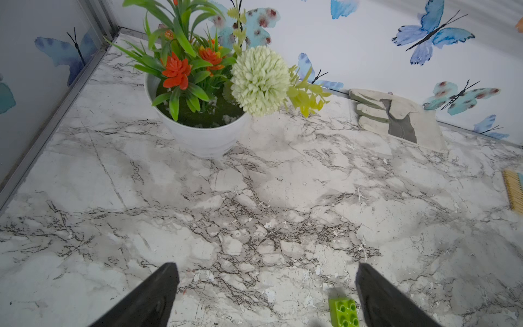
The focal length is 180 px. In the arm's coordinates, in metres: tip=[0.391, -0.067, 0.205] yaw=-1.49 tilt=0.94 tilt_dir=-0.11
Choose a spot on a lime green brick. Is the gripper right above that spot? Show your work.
Lime green brick: at (342, 305)
Where the gripper would land: (232, 264)
Gap right in the image ≈ 0.153 m
Gap up in the image ≈ -0.051 m
Image right, in the arm's axes = (cos(yaw), sin(yaw)) = (cos(-1.49), sin(-1.49)) = (0.081, -0.997)
Image up, in the arm's axes = (-sin(yaw), cos(yaw)) = (0.997, 0.081)
Move = gap right * image right + gap up * image up = 0.153 * (0.081, -0.997) + (-0.051) * (0.997, 0.081) = (-0.038, -0.157) m
Target = tip + move = (0.391, -0.067) + (-0.038, -0.157) = (0.353, -0.224) m
Length of the move = sqrt((-0.038)^2 + (-0.157)^2) = 0.162 m
Lined up (within 0.02 m)? 0.162 >= 0.02, so no
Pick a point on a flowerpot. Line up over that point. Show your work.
Flowerpot: at (207, 142)
Where the gripper would land: (232, 264)
Gap right in the image ≈ -0.046 m
Gap up in the image ≈ 0.129 m
Image right, in the arm's axes = (cos(yaw), sin(yaw)) = (cos(-1.49), sin(-1.49)) = (0.081, -0.997)
Image up, in the arm's axes = (-sin(yaw), cos(yaw)) = (0.997, 0.081)
Move = gap right * image right + gap up * image up = -0.046 * (0.081, -0.997) + 0.129 * (0.997, 0.081) = (0.125, 0.056) m
Target = tip + move = (0.391, -0.067) + (0.125, 0.056) = (0.516, -0.011) m
Length of the move = sqrt(0.125^2 + 0.056^2) = 0.137 m
Lined up before the move (within 0.02 m)? 0.137 >= 0.02, so no
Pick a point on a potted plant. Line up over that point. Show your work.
Potted plant: at (209, 84)
Where the gripper would land: (232, 264)
Gap right in the image ≈ -0.048 m
Gap up in the image ≈ 0.168 m
Image right, in the arm's axes = (cos(yaw), sin(yaw)) = (cos(-1.49), sin(-1.49)) = (0.081, -0.997)
Image up, in the arm's axes = (-sin(yaw), cos(yaw)) = (0.997, 0.081)
Move = gap right * image right + gap up * image up = -0.048 * (0.081, -0.997) + 0.168 * (0.997, 0.081) = (0.164, 0.061) m
Target = tip + move = (0.391, -0.067) + (0.164, 0.061) = (0.555, -0.006) m
Length of the move = sqrt(0.164^2 + 0.061^2) = 0.175 m
Lined up before the move (within 0.02 m)? 0.175 >= 0.02, so no
